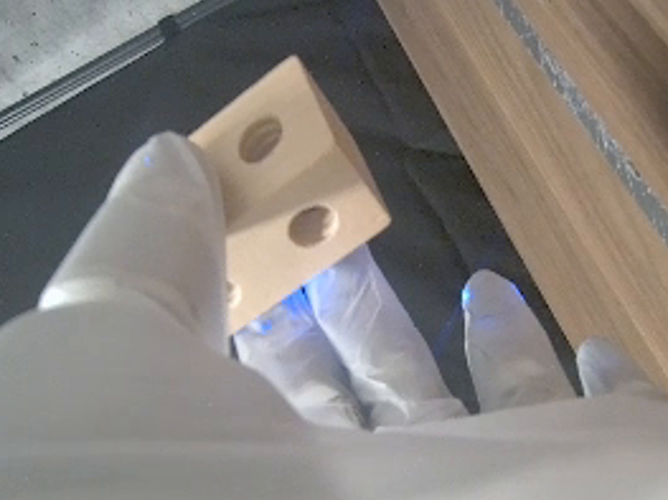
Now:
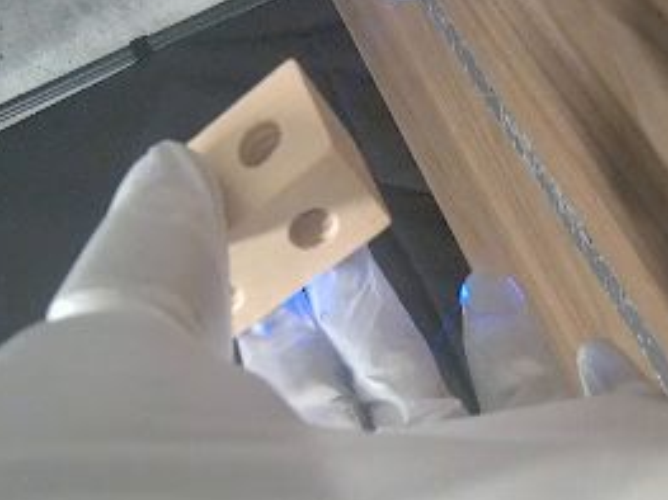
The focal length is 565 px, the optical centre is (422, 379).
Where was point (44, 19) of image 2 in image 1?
[75, 3]
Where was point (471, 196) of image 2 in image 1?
[506, 150]
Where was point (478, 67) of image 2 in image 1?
[516, 7]
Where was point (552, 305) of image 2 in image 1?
[594, 252]
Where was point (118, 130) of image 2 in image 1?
[150, 110]
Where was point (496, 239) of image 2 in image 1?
[533, 192]
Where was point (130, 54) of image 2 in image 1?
[159, 34]
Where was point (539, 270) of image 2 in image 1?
[580, 216]
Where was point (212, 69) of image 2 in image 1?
[239, 44]
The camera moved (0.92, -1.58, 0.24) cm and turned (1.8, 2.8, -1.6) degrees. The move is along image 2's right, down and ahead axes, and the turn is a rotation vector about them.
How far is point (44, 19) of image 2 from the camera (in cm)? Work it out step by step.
Same point in image 1: (75, 3)
Lens distortion: small, but non-square pixels can throw off triangulation
Depth: about 74.5 cm
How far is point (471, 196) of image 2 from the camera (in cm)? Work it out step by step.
Same point in image 1: (506, 150)
Lens distortion: small, but non-square pixels can throw off triangulation
Depth: about 44.1 cm
